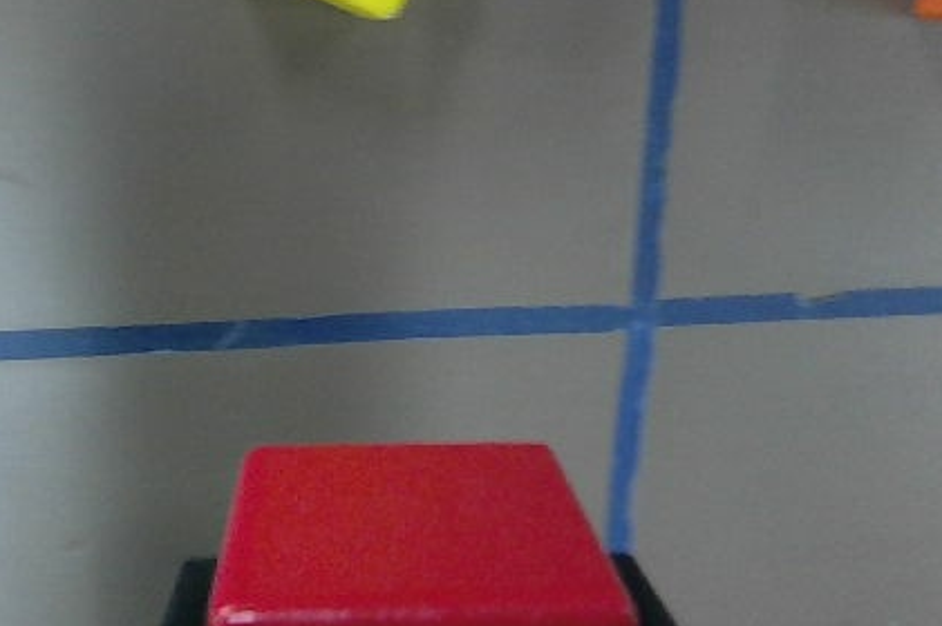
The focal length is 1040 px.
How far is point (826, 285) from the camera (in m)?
0.353
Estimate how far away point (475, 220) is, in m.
0.338
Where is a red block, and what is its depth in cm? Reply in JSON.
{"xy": [421, 611], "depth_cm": 11.8}
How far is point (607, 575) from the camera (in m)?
0.124
